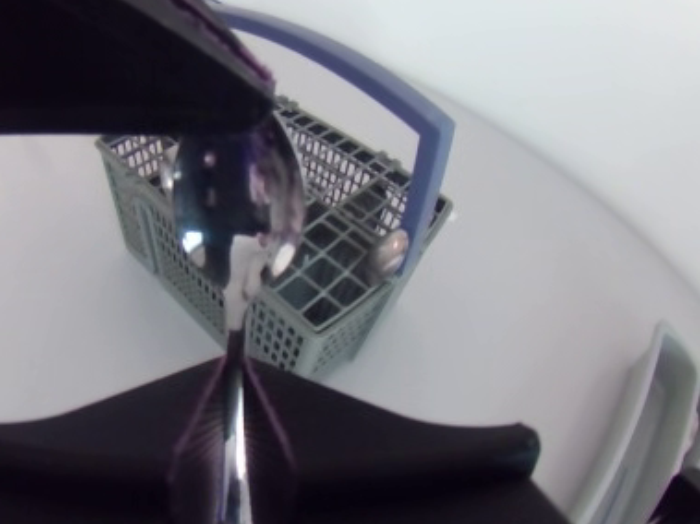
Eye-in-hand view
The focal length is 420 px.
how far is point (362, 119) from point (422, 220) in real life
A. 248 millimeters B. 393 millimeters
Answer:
B
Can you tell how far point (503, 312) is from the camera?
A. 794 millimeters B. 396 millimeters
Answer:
B
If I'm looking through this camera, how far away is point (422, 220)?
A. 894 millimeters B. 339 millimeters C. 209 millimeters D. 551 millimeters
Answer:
C
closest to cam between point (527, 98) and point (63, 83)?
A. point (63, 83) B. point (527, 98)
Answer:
A
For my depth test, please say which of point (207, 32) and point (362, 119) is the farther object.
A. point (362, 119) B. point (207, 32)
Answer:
A
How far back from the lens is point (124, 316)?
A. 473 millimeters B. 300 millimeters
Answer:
B
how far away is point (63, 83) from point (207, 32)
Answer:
27 millimeters.
